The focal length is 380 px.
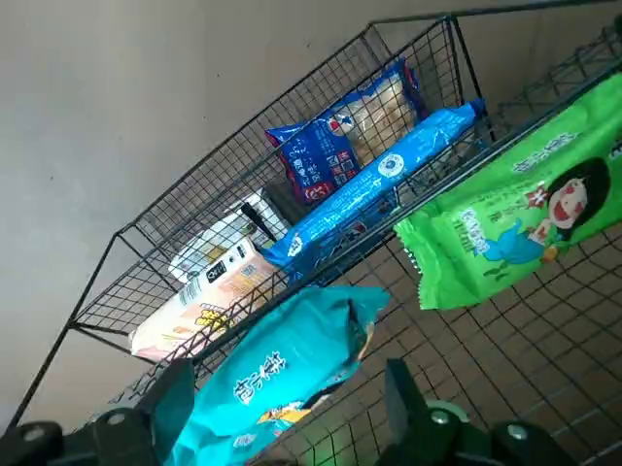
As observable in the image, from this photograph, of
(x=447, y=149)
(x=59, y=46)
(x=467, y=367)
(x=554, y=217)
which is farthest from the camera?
(x=467, y=367)

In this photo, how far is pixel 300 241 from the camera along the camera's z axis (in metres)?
0.34

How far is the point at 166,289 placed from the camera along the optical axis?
1.808 feet

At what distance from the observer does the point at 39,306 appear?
0.55 meters

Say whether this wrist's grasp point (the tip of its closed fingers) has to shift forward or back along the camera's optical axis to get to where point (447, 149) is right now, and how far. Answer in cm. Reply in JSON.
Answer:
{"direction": "forward", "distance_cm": 15.8}

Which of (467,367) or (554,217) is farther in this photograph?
(467,367)

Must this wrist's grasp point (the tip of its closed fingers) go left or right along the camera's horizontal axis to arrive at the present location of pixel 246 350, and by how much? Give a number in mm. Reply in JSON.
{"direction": "left", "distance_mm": 20}

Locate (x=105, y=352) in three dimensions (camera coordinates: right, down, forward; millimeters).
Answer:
(-320, 183, 578)

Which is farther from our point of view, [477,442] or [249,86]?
[249,86]

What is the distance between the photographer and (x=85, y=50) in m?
0.46

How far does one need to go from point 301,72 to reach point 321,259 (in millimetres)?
275

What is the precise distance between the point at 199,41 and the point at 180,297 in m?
0.32

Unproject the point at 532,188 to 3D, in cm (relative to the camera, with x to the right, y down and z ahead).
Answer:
(8.1, -1.7, 13.8)

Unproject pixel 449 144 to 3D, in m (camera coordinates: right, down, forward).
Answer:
(0.114, -0.076, 0.313)

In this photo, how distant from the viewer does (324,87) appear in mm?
489

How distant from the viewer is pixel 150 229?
528 millimetres

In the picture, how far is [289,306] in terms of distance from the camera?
0.508 ft

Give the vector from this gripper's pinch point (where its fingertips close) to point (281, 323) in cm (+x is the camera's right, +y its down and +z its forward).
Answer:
(-0.4, -1.8, -0.1)

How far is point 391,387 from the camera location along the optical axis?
0.13m

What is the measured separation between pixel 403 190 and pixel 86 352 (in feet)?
1.79

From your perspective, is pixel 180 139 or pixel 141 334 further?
pixel 180 139

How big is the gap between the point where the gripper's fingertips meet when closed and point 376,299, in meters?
0.05

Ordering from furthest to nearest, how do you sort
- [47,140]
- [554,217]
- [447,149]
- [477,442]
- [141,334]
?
[47,140], [141,334], [447,149], [554,217], [477,442]

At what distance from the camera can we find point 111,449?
8.1cm

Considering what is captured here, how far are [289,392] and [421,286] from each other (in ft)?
0.24

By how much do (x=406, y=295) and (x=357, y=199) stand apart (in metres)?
0.29
